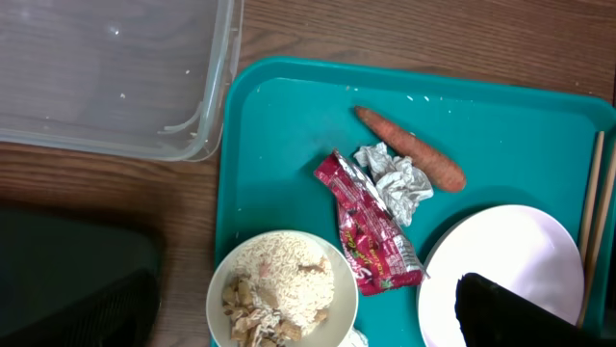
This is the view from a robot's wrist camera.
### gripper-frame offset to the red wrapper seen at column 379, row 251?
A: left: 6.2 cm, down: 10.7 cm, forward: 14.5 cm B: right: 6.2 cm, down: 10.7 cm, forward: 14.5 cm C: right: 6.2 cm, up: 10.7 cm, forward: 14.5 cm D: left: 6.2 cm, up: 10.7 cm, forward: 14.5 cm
B

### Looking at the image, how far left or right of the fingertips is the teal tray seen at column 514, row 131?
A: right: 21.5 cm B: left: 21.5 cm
A

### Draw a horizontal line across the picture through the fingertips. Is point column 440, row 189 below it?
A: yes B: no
B

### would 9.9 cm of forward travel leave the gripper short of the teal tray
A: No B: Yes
B

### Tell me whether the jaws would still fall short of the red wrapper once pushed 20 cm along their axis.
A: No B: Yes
A

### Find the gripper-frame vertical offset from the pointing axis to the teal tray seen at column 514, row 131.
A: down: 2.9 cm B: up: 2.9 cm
A

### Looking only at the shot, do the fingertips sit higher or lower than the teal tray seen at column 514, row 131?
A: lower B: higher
A

